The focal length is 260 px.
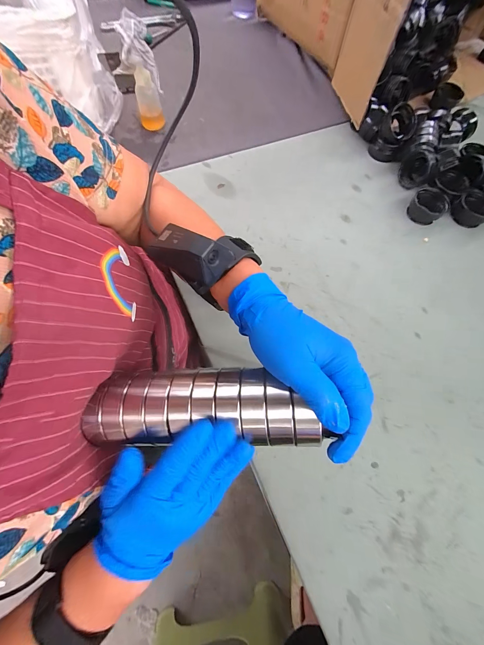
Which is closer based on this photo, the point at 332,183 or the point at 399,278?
the point at 399,278

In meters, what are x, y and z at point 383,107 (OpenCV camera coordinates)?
(0.299, -0.453, 0.549)

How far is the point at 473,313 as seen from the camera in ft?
1.45

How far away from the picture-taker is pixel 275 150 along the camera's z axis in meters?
0.57

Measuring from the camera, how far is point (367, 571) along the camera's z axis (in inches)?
11.73

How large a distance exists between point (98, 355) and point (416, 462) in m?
0.40

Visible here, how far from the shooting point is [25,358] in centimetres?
14.4

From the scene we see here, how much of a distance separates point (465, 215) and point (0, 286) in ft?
2.31

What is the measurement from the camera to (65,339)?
6.53 inches

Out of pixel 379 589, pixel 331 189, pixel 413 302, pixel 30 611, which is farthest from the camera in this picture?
pixel 331 189

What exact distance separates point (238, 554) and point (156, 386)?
37.74 inches

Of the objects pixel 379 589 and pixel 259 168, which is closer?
pixel 379 589

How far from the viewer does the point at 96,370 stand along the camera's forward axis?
197 mm

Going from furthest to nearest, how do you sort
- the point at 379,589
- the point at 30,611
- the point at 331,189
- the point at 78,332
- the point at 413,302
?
the point at 331,189 > the point at 413,302 > the point at 379,589 > the point at 30,611 > the point at 78,332

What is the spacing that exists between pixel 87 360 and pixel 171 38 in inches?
40.08

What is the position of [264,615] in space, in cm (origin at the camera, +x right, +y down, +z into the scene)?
(6.4, 83.6, 74.3)

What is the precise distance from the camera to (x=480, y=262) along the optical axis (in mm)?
483

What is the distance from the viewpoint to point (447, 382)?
0.39 meters

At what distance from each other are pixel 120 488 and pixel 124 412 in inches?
2.18

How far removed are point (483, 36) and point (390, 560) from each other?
126.7cm

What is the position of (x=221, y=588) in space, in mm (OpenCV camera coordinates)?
(-64, 837, 819)

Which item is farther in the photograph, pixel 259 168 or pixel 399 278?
pixel 259 168

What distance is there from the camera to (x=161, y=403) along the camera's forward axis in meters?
0.22
